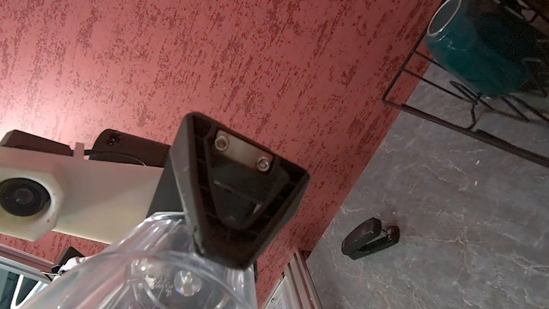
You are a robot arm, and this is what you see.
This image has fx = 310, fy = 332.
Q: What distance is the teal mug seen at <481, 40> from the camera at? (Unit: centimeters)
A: 34.7
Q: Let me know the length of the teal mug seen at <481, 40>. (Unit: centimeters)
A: 12.9
